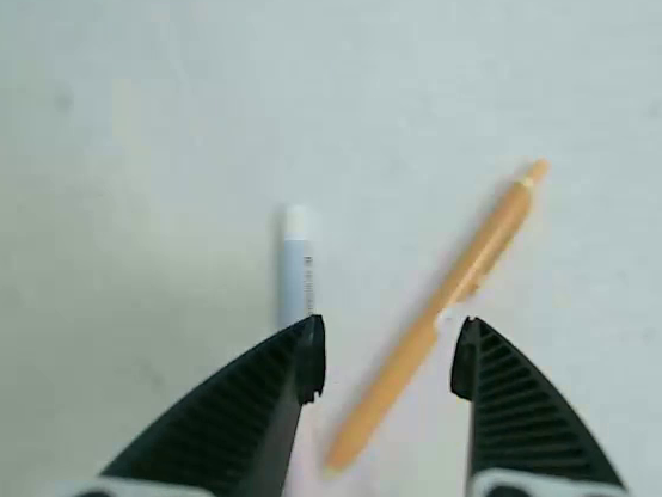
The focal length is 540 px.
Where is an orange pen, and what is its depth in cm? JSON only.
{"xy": [461, 280], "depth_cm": 20.4}
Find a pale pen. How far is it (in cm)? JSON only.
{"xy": [296, 264], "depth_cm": 21.0}
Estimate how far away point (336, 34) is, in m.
0.219
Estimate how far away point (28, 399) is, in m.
0.212
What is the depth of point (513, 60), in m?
0.217
